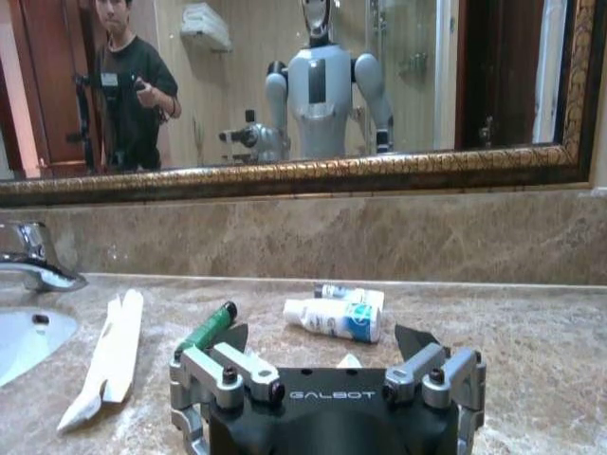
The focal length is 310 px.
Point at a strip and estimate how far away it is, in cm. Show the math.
Location: (110, 355)
Edge pixels: (89, 419), (140, 294)
Apparent span = √((140 − 89)² + (419 − 294)²) = 135 px
Real span ≈ 15.8 cm
Distance from the camera = focal length × real span ÷ apparent span = 310 × 15.8 ÷ 135 = 36.3 cm
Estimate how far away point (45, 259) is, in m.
0.65
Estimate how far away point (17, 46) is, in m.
2.11
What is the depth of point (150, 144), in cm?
174.1
